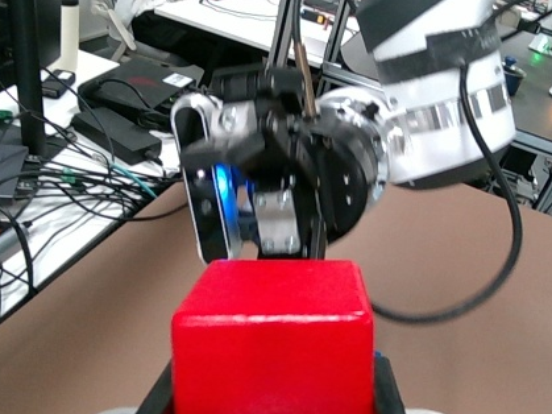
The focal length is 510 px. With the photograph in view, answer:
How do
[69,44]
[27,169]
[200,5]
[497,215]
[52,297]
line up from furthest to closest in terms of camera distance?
[200,5] > [69,44] > [497,215] > [27,169] > [52,297]

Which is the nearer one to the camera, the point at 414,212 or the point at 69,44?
the point at 414,212

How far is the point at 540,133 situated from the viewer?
2.036 m

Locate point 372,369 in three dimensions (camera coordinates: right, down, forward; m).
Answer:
(0.024, 0.040, 0.125)

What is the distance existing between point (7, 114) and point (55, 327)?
23.58 inches

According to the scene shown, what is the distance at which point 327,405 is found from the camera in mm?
125

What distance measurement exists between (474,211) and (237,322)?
119.8cm

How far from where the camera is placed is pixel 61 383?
629 mm

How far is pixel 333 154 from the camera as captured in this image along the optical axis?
32.4 centimetres

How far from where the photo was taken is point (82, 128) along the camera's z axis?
1.122 metres

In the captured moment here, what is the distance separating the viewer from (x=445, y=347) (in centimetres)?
80.7

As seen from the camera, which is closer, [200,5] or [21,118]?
[21,118]

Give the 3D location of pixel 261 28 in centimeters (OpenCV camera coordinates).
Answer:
(-6.6, -83.8, 237.8)

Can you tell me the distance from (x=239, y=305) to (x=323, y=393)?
0.030 meters

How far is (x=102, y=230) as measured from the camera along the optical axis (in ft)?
2.867

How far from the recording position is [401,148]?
1.182ft

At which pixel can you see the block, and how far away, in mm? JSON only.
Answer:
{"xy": [274, 383], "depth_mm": 125}

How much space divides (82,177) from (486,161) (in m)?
0.794
